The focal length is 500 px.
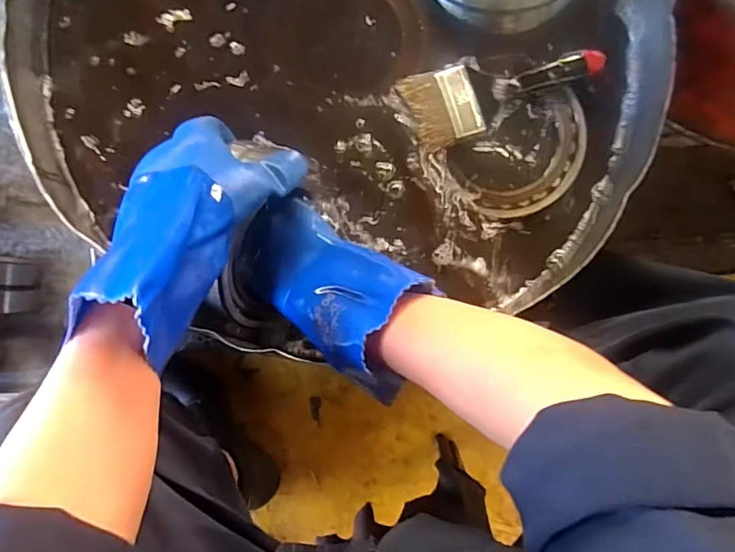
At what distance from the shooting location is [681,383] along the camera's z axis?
1.200ft

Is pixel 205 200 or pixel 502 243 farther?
pixel 502 243

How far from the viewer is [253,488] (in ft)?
2.275

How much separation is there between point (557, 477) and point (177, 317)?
23.5cm

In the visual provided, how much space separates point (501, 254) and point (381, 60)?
223 mm

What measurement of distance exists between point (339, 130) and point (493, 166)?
155 mm

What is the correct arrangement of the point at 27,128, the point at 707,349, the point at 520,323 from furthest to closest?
the point at 27,128
the point at 707,349
the point at 520,323

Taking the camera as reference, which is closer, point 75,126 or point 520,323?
point 520,323

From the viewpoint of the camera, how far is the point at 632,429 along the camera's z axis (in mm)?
216

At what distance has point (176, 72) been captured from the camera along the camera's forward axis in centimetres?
47.2

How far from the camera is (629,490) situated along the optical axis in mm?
203

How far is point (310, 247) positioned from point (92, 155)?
0.231 meters

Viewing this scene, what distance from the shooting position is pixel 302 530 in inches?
30.15

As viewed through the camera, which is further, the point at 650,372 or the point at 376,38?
the point at 376,38

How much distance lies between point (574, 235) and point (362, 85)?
256mm

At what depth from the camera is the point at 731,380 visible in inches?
13.25

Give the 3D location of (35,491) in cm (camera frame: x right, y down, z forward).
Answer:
(-17.4, 11.3, 26.2)

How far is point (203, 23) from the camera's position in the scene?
47.6cm

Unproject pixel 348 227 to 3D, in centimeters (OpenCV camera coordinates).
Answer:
(-1.8, -4.7, 48.2)

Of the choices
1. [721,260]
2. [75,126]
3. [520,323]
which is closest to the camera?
[520,323]

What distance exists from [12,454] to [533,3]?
564 mm

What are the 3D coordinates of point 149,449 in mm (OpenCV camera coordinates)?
(-139, 110, 318)

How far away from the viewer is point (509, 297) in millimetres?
474
